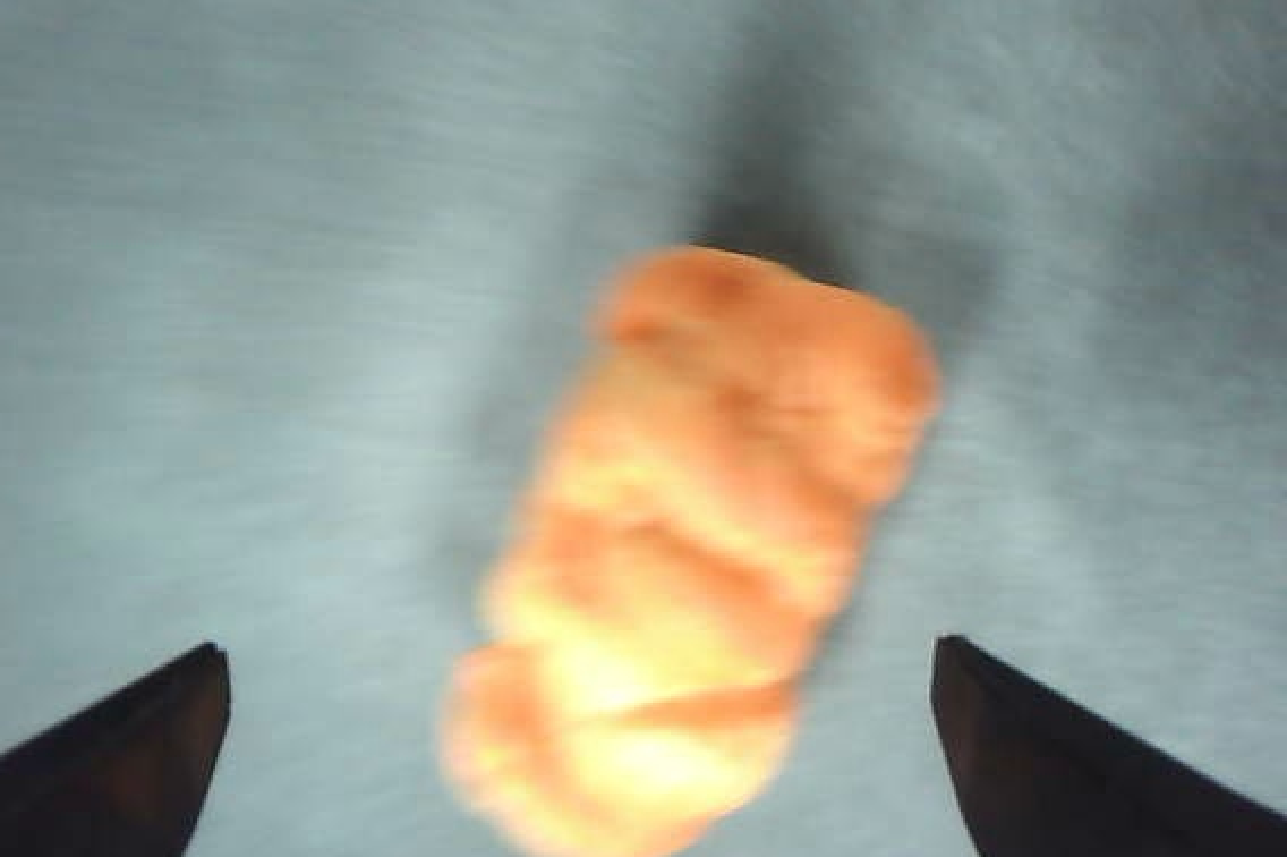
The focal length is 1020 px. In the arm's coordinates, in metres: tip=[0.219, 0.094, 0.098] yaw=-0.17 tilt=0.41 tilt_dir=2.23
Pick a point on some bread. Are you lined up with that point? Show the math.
Bread: at (685, 554)
Spot straight below the gripper: (655, 599)
Error right in the image ≈ 0.004 m
Error up in the image ≈ 0.007 m
Image right, in the arm's axes = (cos(yaw), sin(yaw)) = (cos(-0.17), sin(-0.17)) = (0.986, -0.169)
Image up, in the arm's axes = (-sin(yaw), cos(yaw)) = (0.169, 0.986)
Move = error right × image right + error up × image up = 0.004 × (0.986, -0.169) + 0.007 × (0.169, 0.986) = (0.005, 0.006) m
New position = tip + move = (0.219, 0.094) + (0.005, 0.006) = (0.224, 0.100) m
Length of the move = √(0.005² + 0.006²) = 0.008 m
Lined up (within 0.02 m)? 0.008 < 0.02, so yes
